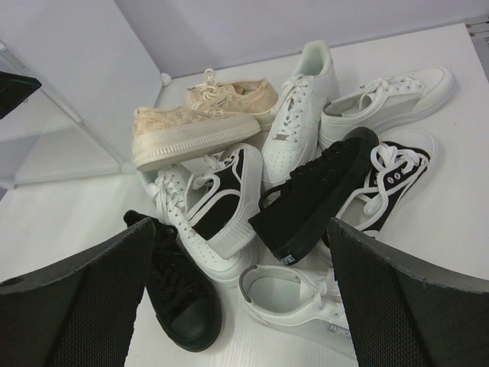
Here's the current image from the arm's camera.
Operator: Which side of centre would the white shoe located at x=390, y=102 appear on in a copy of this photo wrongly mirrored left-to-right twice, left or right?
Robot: right
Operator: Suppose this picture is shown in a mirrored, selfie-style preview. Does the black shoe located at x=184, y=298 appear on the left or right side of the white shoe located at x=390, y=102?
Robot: right
